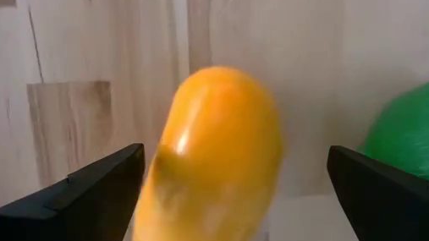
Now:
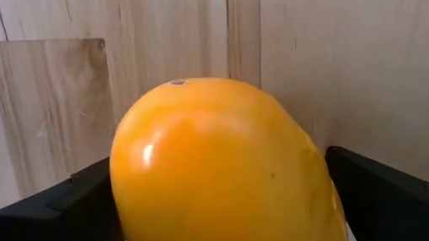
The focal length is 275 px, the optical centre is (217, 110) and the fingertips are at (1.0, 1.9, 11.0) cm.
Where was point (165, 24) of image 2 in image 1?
[150, 72]
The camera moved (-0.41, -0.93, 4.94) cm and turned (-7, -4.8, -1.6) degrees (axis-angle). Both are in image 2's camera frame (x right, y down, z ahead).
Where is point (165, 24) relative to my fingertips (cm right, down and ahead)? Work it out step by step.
Same point in image 1: (150, 72)
Lens distortion: small, but there's too little parallax to triangulate reliably
Depth: about 9.5 cm
Right of the camera = (x - centre x) * depth / focal length = (165 - 217) * 9.5 / 275 = -1.8 cm
Down from the camera = (y - centre y) * depth / focal length = (24 - 110) * 9.5 / 275 = -3.0 cm
From the fingertips = (right, down, depth) - fingertips = (-1.8, -3.0, 9.5) - (1.0, 1.9, 11.0) = (-2.8, -4.9, -1.5) cm
Between the fingers? no
